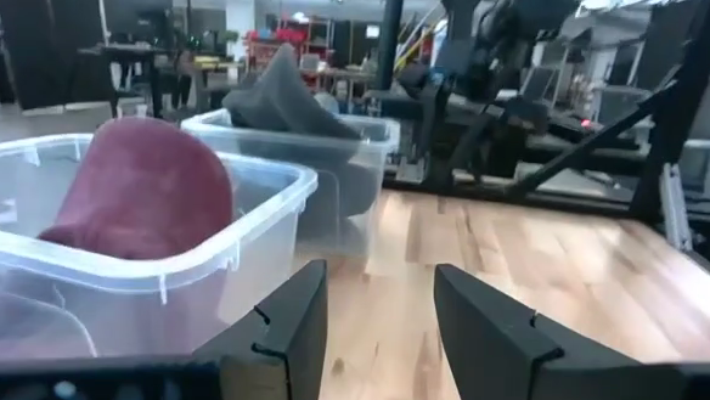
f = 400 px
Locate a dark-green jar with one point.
Not found

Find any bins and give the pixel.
(x=338, y=204)

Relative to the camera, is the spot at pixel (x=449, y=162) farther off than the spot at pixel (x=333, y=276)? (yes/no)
Yes

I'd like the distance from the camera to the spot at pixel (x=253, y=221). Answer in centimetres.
Around 27.1 centimeters

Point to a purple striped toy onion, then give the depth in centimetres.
No purple striped toy onion in this image

